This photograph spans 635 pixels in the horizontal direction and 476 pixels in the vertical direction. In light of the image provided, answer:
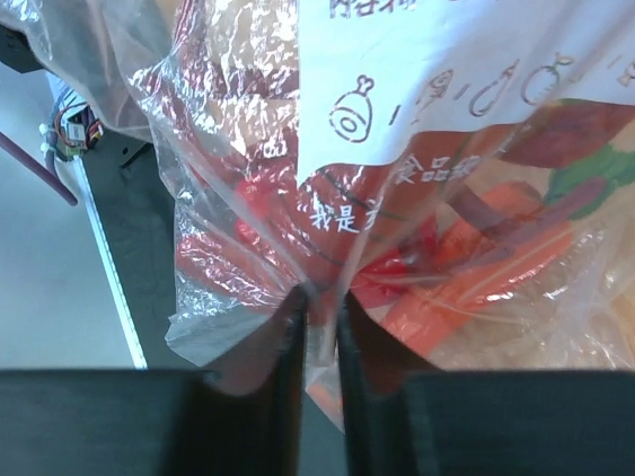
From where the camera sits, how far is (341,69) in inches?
3.09

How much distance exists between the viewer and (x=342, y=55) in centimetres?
7.7

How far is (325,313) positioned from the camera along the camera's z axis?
0.425ft

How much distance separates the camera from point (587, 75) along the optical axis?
8.5cm

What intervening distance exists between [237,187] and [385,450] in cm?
7.6

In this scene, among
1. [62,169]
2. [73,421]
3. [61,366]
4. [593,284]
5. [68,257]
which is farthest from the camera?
[62,169]

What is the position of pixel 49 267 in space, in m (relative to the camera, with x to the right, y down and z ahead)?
(-0.242, 0.027, 0.394)

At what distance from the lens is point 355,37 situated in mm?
74

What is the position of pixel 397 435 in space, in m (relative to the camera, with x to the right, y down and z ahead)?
(0.008, 0.020, 0.043)

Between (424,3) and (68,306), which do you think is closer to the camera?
(424,3)

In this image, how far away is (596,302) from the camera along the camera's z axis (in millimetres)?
198

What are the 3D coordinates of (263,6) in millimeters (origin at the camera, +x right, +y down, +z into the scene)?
(-11, -48, 89)

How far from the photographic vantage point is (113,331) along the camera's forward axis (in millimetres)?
336

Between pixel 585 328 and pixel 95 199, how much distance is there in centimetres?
37.6

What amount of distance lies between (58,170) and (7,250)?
9.7 cm

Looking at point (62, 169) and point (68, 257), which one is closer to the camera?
point (68, 257)

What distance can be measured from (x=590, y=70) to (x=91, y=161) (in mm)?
410

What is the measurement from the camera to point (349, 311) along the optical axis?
0.115 m

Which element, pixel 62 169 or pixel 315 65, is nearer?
pixel 315 65

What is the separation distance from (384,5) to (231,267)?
10.4 centimetres

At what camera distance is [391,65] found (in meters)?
0.075

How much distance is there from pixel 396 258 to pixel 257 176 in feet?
0.180

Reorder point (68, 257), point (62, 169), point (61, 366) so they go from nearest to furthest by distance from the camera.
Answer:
point (61, 366)
point (68, 257)
point (62, 169)
